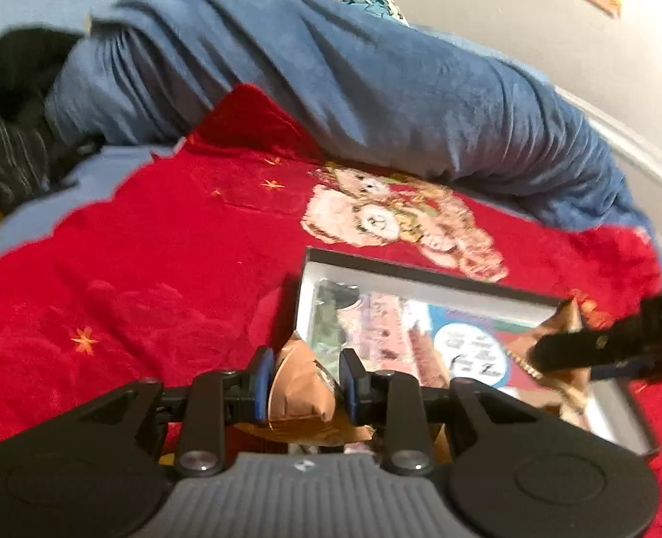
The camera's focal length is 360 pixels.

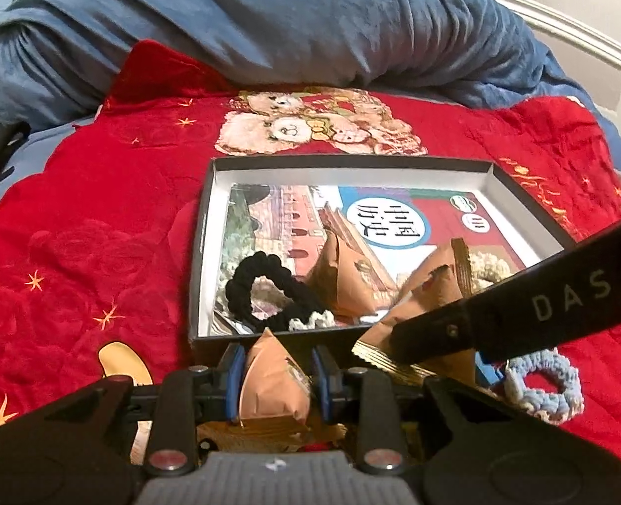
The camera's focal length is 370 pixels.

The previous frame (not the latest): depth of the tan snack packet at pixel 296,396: 0.118 meters.
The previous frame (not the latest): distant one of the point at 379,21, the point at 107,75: The point at 379,21.
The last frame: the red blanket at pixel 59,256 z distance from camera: 0.244 meters.
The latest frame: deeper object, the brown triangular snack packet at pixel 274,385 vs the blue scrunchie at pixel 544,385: The blue scrunchie.
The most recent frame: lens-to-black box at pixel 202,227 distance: 0.257 meters.
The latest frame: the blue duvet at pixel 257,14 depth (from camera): 0.511 meters.
